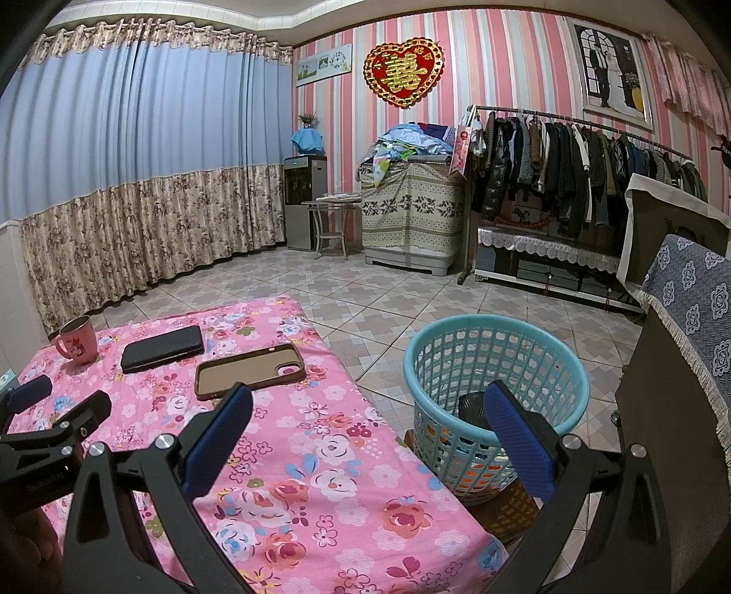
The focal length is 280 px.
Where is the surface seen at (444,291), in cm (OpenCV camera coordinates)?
(51.3, -5.3, 182.6)

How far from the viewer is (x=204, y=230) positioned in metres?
2.31

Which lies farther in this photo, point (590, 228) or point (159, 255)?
point (159, 255)

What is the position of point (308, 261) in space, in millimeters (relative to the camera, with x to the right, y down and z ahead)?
(-539, -352, 2522)

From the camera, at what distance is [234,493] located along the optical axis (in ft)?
0.57

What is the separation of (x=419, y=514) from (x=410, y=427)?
27.37 inches

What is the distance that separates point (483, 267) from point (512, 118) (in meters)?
1.16

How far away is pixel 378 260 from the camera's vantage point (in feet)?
7.66

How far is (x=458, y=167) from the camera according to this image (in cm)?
169.1

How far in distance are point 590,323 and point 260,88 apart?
3631 millimetres

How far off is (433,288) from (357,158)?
161.0cm

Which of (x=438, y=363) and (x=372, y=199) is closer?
(x=438, y=363)

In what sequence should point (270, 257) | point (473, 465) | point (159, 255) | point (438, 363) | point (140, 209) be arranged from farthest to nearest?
point (270, 257) > point (159, 255) > point (140, 209) > point (438, 363) > point (473, 465)

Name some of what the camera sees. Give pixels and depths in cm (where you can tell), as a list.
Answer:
- patterned cloth (695, 329)
- light-blue plastic basket (496, 361): 42.4 cm

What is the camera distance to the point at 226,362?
349 millimetres

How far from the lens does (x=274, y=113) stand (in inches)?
98.84

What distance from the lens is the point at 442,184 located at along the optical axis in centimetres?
184.0

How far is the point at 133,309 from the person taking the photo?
1582 mm
